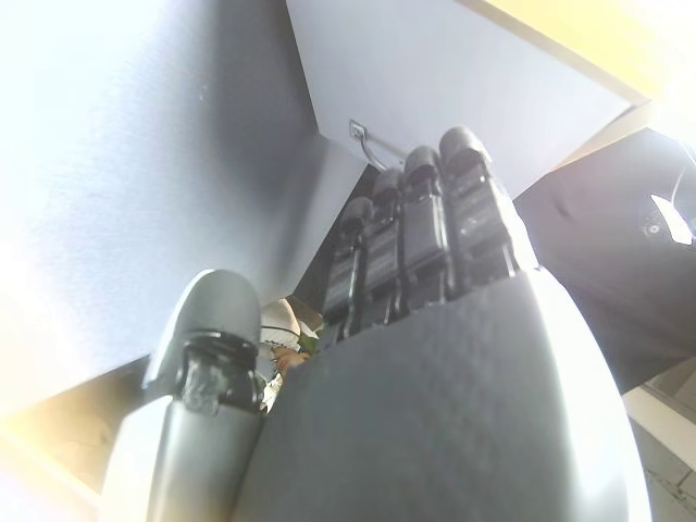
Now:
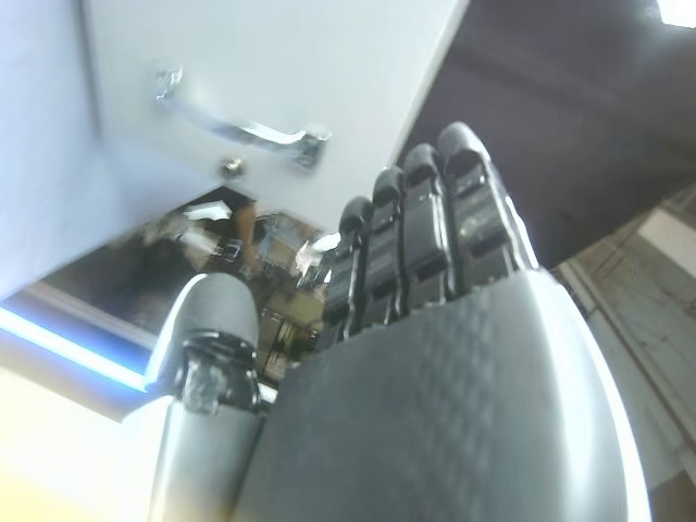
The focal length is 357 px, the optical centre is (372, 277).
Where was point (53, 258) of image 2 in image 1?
[32, 393]
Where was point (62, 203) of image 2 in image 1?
[69, 334]
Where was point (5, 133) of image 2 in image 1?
[47, 259]
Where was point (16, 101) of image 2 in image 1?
[72, 231]
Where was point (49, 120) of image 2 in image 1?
[95, 251]
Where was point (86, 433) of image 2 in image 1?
out of view
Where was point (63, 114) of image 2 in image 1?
[111, 247]
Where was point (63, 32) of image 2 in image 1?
[144, 177]
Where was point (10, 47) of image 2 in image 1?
[90, 183]
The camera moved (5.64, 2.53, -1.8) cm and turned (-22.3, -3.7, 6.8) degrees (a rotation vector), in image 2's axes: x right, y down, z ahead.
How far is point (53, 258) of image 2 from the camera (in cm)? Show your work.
Match in image 1: (32, 393)
Lens distortion: too large to triangulate
Depth by eye ≈ 34.4 cm
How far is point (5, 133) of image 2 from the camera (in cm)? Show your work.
Match in image 1: (47, 259)
Lens distortion: too large to triangulate
Depth by eye ≈ 24.7 cm
